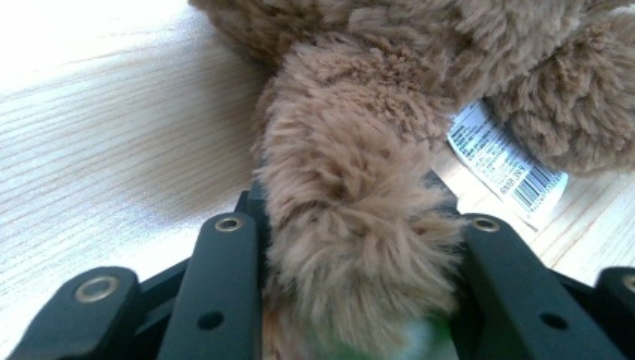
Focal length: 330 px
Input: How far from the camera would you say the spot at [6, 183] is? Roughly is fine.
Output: 10 cm.
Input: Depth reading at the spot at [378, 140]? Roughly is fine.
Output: 7 cm.
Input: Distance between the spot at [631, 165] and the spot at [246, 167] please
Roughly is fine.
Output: 15 cm.
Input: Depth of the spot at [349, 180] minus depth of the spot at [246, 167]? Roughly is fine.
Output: -5 cm.
